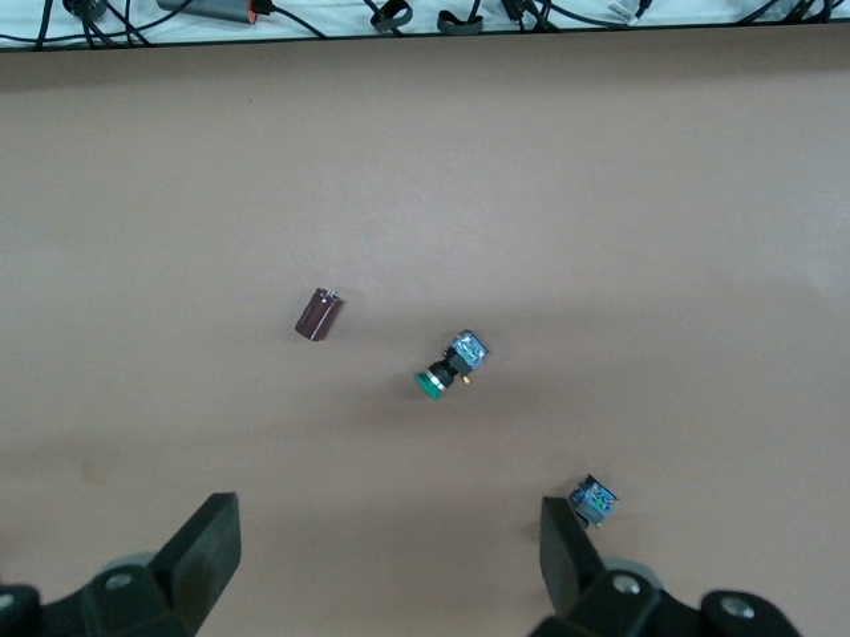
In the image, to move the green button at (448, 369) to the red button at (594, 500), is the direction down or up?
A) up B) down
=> B
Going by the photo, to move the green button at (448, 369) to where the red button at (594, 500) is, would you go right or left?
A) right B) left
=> A
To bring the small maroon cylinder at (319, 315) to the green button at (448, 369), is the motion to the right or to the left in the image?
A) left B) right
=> B
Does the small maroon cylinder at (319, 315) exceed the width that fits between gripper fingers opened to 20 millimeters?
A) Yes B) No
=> A
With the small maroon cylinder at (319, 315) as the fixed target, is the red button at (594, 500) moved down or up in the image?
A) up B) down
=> A
